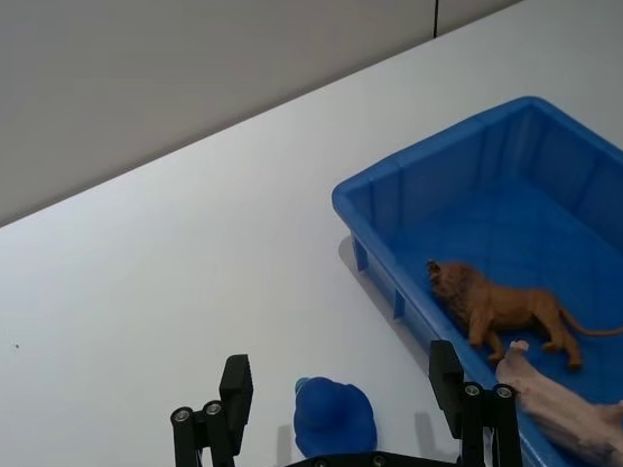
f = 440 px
Measured from the camera, the farther of the surface at (561, 114) and the peach doll at pixel (561, 405) is the surface at (561, 114).
From the surface at (594, 255) to the peach doll at pixel (561, 405) it is one hundred thirty-three millimetres.
Given the surface at (345, 262) and the surface at (377, 63), the farther one from the lens is the surface at (377, 63).
The distance between the camera and the surface at (594, 255) comes out to three hundred one millimetres.
The photo places the surface at (424, 278) at a depth of three hundred eight millimetres.
